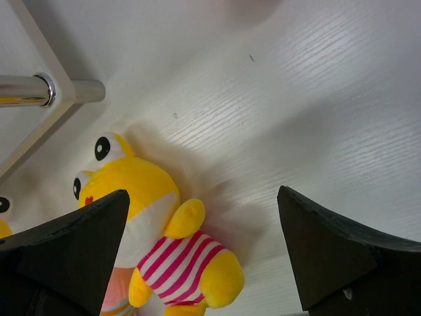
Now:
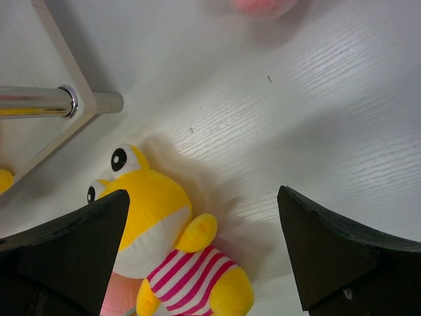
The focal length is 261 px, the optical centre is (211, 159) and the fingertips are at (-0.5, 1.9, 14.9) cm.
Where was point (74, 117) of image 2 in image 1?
[53, 106]
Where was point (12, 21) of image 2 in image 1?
out of view
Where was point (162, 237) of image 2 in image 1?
[150, 224]
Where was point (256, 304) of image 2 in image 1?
[248, 287]
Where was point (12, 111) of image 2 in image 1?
out of view
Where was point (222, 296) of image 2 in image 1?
[212, 280]
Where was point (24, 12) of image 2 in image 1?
out of view
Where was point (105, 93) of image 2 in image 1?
[85, 81]
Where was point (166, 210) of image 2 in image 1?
[152, 197]
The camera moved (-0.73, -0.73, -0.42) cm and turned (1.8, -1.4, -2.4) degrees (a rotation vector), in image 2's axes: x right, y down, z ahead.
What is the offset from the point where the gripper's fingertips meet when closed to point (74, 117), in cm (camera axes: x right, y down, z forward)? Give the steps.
Match in image 1: (53, 106)
Lens distortion: small
Without the rotation = (53, 106) rotated by (-1.8, 1.4, 2.4) degrees = (65, 109)
Parallax in x = 65 - 74 = -9 px, too small to triangulate
Depth by eye ≈ 24.1 cm
Right of the camera ≈ -12.8 cm
Down from the camera ≈ -3.9 cm
Offset = (right, down, depth) - fingertips = (-12.8, -3.9, 24.1) - (-0.5, 1.9, 14.9) = (-12.3, -5.8, 9.2) cm
If I closed now, would that point be between the fingertips? no
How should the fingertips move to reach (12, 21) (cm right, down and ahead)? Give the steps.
Match in image 1: out of view, so can't triangulate
Depth by eye ≈ 24.7 cm
Right of the camera ≈ -19.1 cm
Down from the camera ≈ -13.3 cm
Offset = (right, down, depth) - fingertips = (-19.1, -13.3, 24.7) - (-0.5, 1.9, 14.9) = (-18.6, -15.2, 9.8) cm
If I closed now, would that point be between the fingertips? no
